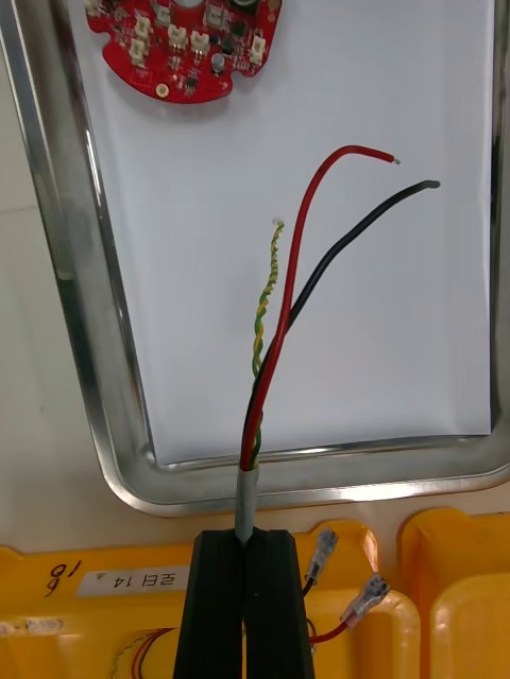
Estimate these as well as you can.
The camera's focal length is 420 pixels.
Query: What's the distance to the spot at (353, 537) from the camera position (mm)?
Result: 276 millimetres from the camera.
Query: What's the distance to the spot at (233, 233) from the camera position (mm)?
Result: 236 millimetres from the camera.
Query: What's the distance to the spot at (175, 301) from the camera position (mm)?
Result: 247 millimetres from the camera.
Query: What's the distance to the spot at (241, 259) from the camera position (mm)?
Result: 240 millimetres from the camera.
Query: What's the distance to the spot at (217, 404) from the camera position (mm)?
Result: 264 millimetres from the camera.
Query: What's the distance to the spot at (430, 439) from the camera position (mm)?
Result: 264 millimetres from the camera.
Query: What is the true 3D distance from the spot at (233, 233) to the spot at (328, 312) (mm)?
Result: Straight line: 72 millimetres.
